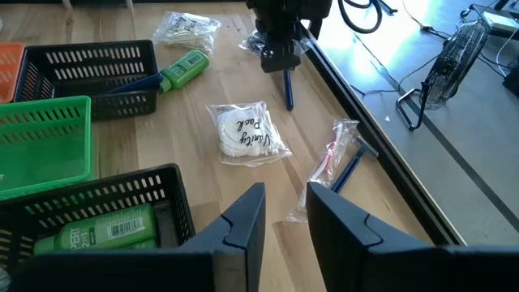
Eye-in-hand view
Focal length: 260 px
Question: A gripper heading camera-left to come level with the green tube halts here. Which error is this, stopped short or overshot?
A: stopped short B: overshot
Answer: A

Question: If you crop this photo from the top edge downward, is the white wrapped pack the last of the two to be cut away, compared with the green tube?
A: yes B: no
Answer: A

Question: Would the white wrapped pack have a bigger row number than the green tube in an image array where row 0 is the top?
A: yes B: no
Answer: A

